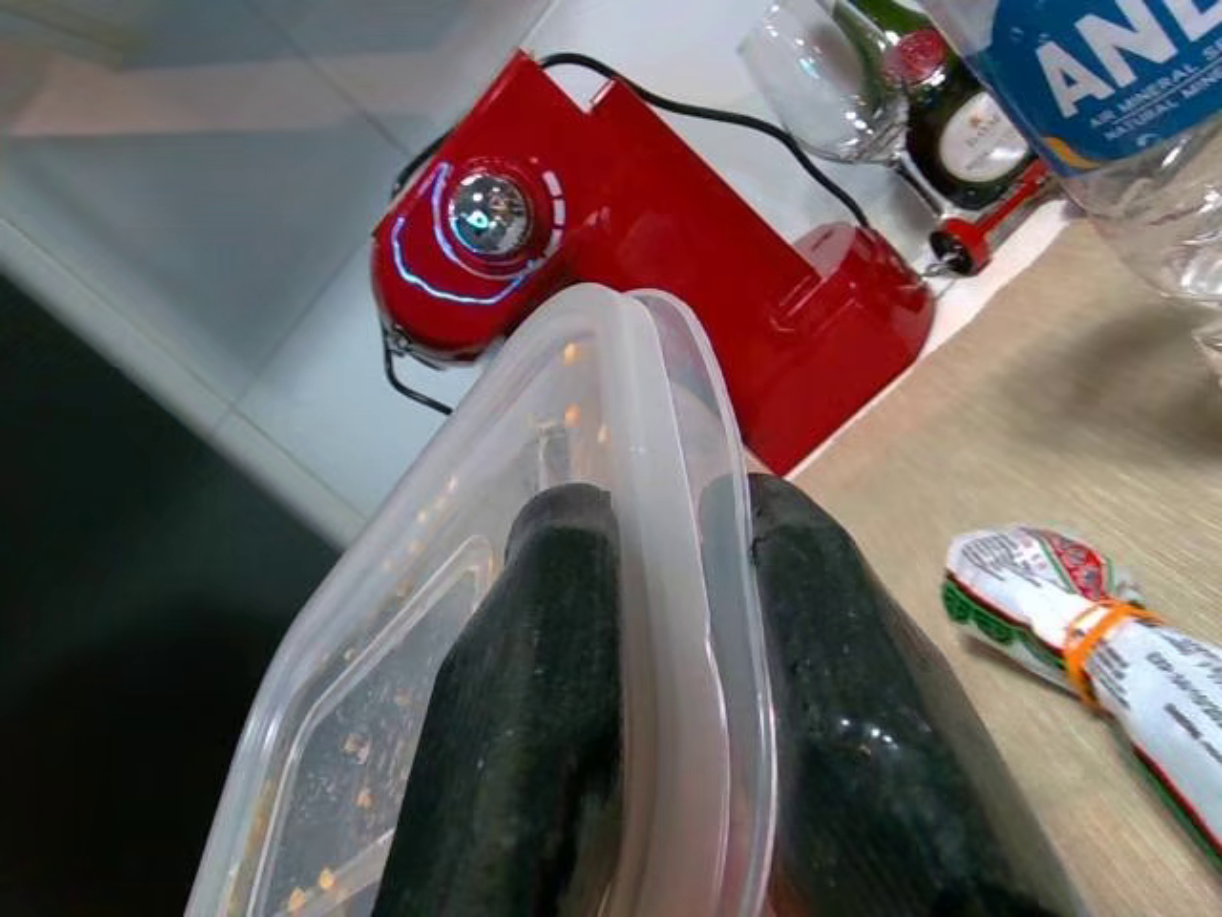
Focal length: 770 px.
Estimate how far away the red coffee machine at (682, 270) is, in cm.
44.0
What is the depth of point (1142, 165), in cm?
14.5
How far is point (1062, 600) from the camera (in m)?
0.18
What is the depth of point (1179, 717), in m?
0.14
